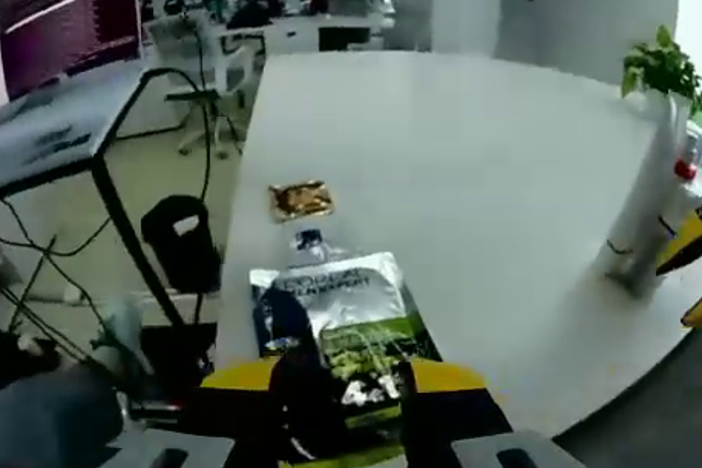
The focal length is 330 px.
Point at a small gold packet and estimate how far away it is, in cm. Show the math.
Pixel: (308, 198)
Edges: (272, 204), (330, 196)
Size in pixels = √((330 - 272)² + (204 - 196)²) = 59 px
Actual size ≈ 6.1 cm
Distance from the camera = focal length × actual size / size in pixels = 330 × 6.1 / 59 = 34.1 cm
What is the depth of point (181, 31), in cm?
148.7
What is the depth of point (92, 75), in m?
0.307
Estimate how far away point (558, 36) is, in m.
2.406
